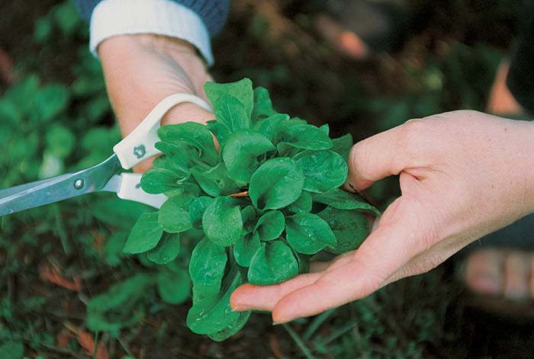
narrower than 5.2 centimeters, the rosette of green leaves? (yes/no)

No.

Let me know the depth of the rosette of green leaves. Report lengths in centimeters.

The rosette of green leaves sits about 45 centimeters away.

